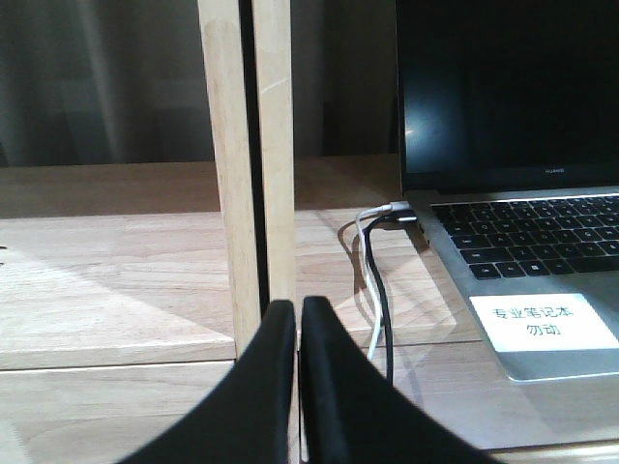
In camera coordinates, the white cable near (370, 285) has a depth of 352 mm.
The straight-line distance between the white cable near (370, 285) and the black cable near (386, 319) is 32 mm.
